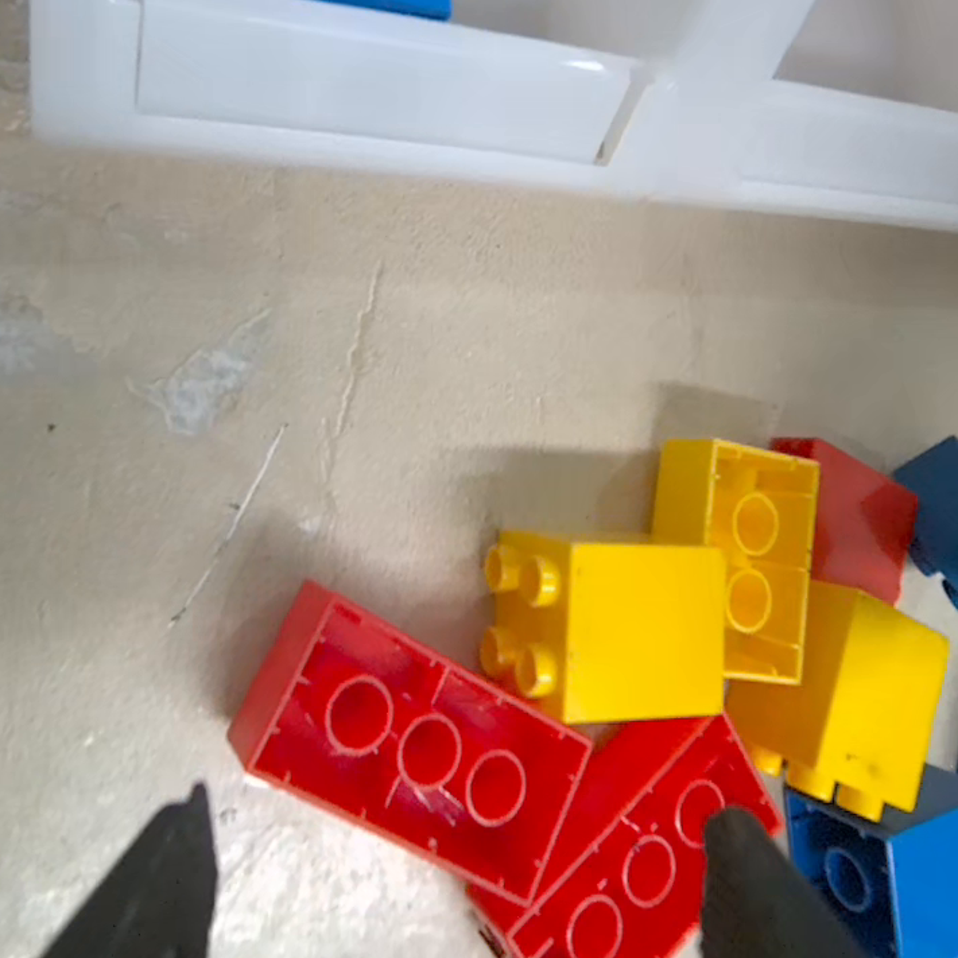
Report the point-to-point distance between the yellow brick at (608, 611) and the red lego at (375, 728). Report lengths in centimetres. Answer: about 5.0 cm
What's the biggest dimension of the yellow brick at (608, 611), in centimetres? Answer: about 4.8 cm
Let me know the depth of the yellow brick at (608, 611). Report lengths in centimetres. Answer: about 18.1 cm
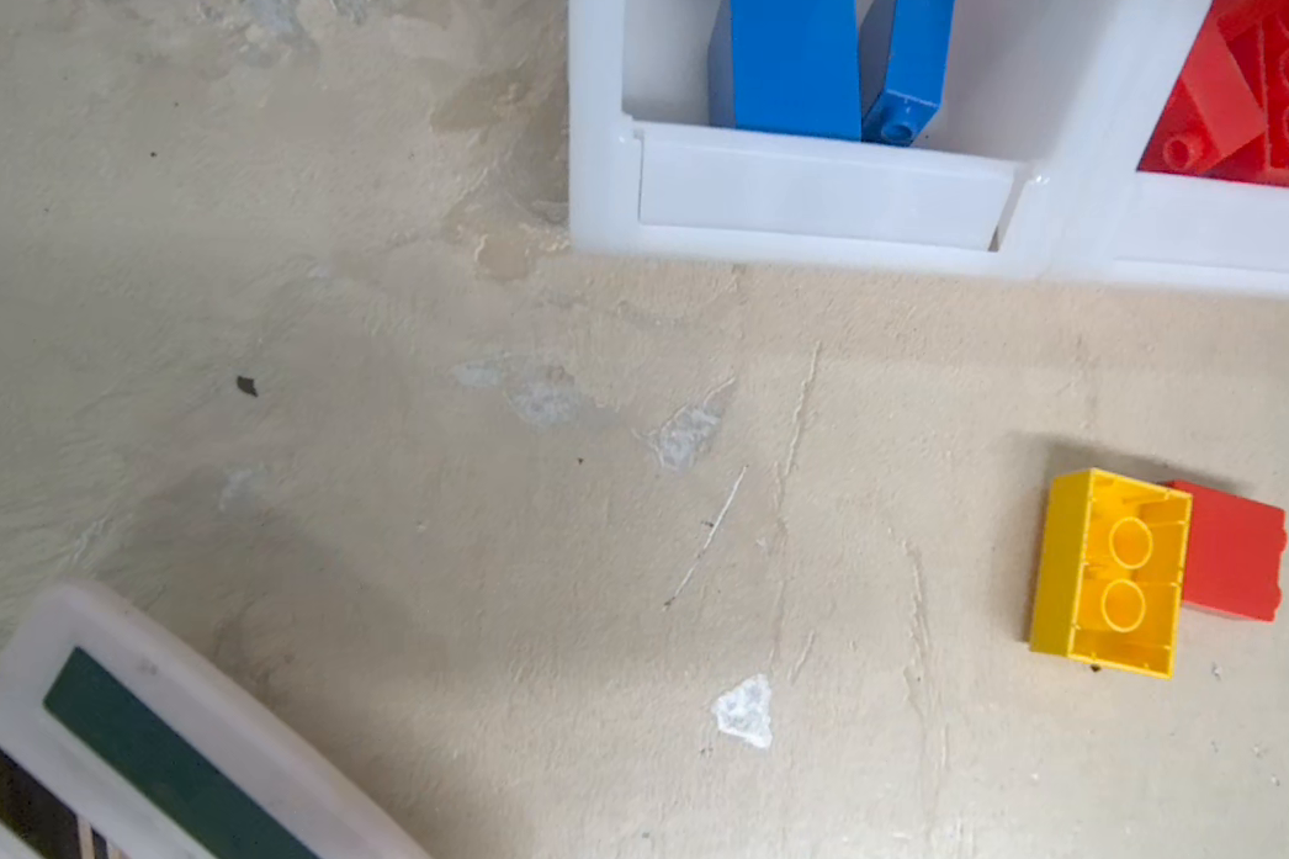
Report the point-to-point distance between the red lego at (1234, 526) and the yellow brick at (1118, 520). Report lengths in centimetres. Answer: about 4.3 cm
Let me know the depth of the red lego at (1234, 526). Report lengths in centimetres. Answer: about 24.1 cm
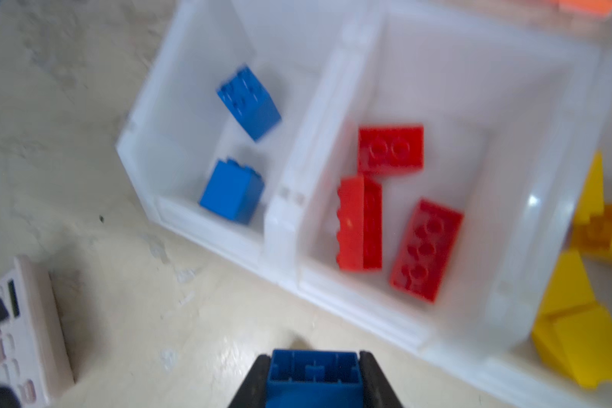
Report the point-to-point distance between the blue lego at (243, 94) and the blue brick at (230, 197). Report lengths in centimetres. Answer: about 7.6 cm
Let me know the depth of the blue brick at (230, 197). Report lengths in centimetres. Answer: about 20.1 cm
